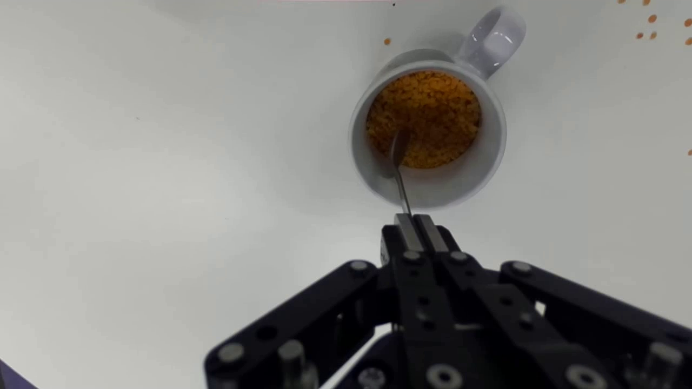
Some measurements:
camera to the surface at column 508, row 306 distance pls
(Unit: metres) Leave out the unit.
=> 0.095
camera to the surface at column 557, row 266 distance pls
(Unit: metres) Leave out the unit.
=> 0.344
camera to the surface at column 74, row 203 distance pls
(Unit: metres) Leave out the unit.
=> 0.418
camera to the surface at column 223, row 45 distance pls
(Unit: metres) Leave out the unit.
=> 0.309
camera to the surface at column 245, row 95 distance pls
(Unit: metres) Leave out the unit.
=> 0.324
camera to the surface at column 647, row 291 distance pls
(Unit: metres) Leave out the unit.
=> 0.339
